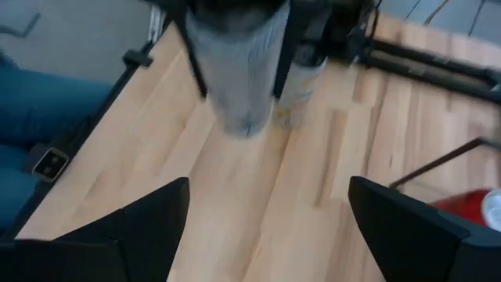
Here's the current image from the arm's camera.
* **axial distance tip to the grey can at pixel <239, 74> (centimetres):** 6.5
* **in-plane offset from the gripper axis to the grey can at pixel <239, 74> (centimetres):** left by 1.6; up by 4.0
